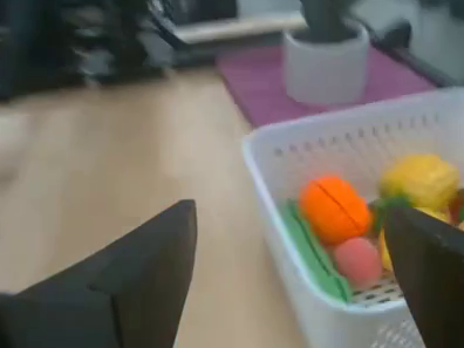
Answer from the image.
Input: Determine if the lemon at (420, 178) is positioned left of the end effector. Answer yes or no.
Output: no
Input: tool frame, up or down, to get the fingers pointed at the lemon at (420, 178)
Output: down
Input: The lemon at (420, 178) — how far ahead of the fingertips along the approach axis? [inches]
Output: 6.0
